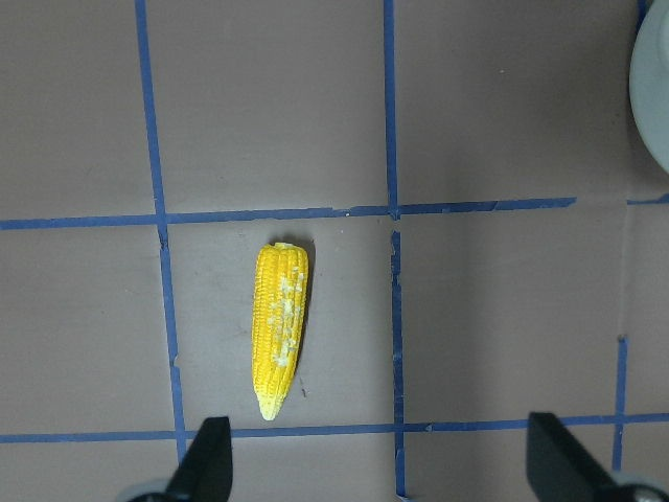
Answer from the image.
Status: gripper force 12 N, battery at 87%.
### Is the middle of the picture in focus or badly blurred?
In focus

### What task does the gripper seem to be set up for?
Probably picking up the toy corn

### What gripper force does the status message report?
12 N

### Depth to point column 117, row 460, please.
0.541 meters

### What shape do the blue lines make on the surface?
They form a grid of roughly square cells.

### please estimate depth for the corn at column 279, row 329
0.473 meters

